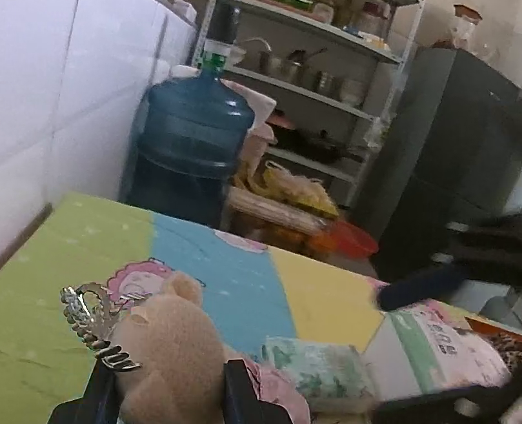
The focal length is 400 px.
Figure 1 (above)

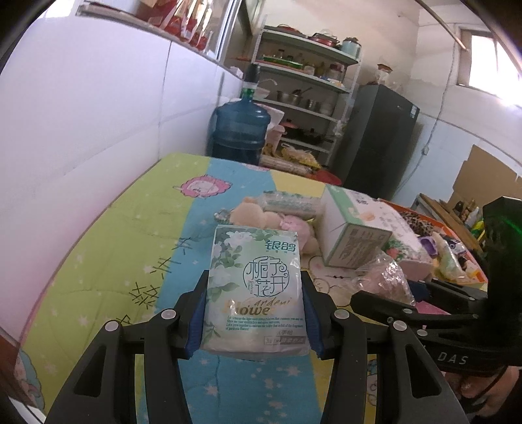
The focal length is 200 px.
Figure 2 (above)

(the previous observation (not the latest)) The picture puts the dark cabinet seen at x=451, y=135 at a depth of 183 centimeters.
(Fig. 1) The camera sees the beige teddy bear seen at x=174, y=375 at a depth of 10 centimeters.
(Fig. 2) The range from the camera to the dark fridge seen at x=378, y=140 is 158 centimeters.
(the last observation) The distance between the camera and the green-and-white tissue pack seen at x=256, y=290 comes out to 10 centimeters.
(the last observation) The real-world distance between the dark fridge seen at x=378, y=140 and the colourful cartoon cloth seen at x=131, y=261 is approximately 210 centimeters.
